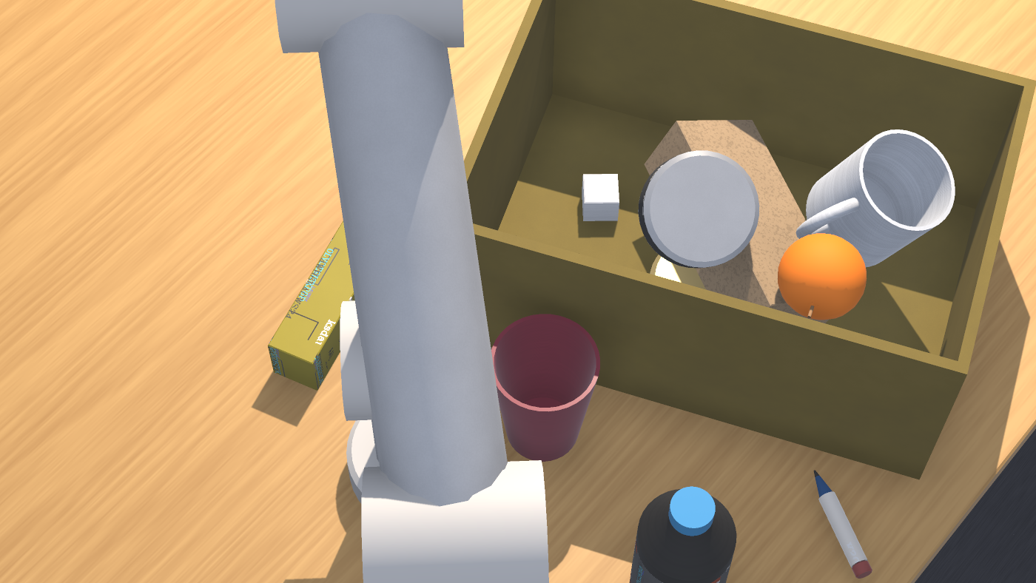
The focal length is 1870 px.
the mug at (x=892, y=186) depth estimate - 1.4 m
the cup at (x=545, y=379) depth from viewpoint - 1.4 m
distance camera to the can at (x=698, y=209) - 1.4 m
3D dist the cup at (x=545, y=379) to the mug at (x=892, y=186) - 0.3 m
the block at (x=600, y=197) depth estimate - 1.5 m
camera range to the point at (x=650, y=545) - 1.3 m
